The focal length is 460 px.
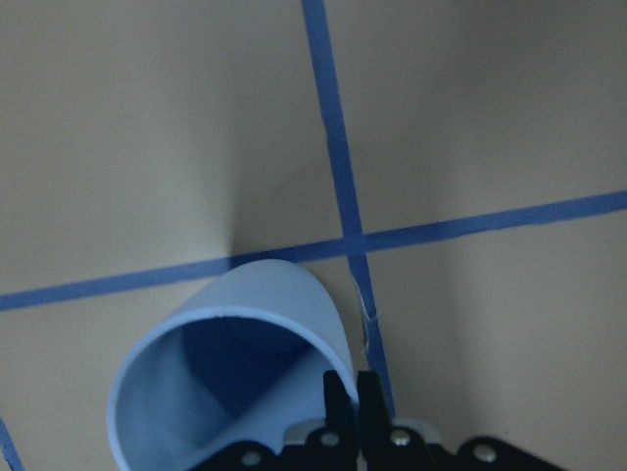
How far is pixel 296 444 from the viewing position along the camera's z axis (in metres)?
0.121

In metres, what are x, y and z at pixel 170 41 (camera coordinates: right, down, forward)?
(-0.075, -0.096, 0.229)

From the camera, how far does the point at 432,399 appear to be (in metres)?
0.281

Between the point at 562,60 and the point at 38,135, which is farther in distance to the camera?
the point at 38,135

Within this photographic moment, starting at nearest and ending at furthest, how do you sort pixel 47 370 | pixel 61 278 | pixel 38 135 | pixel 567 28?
pixel 567 28, pixel 38 135, pixel 61 278, pixel 47 370

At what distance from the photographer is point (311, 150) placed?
240 millimetres

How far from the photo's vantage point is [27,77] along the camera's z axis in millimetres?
240

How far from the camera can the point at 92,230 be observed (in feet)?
0.865

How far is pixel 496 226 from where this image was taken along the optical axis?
0.246 metres

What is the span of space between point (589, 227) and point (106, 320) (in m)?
0.281

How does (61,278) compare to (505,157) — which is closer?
(505,157)

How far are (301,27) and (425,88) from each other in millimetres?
68

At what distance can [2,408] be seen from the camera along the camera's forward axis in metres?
0.310

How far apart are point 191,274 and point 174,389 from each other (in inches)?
3.66

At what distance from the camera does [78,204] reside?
260mm

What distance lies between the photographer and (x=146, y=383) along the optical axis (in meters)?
0.171

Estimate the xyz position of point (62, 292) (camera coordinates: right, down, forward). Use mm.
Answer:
(-158, 36, 278)

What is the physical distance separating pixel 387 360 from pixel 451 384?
0.041m

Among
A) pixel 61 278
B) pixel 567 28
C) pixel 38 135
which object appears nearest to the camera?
pixel 567 28

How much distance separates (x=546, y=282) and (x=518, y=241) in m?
0.029

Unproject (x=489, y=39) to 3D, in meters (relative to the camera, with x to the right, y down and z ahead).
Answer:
(0.080, -0.092, 0.217)

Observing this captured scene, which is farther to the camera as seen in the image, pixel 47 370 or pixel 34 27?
pixel 47 370

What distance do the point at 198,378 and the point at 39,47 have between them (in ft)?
0.611
